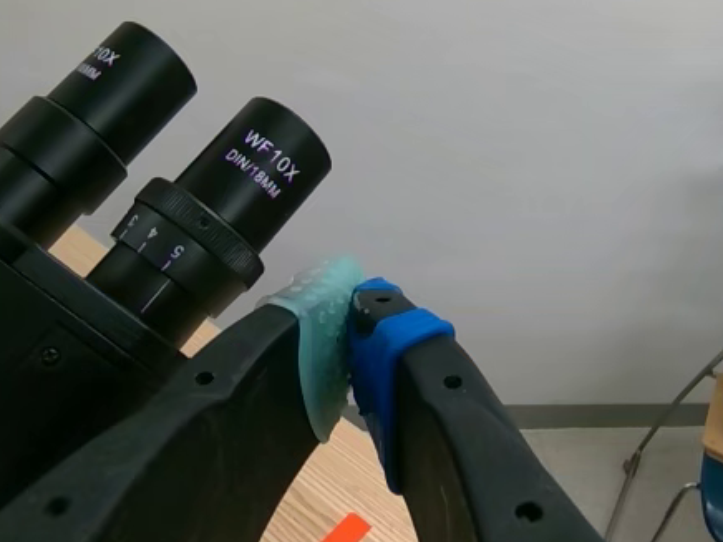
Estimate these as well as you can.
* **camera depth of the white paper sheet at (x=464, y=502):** Not in frame
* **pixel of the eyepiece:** (x=262, y=159)
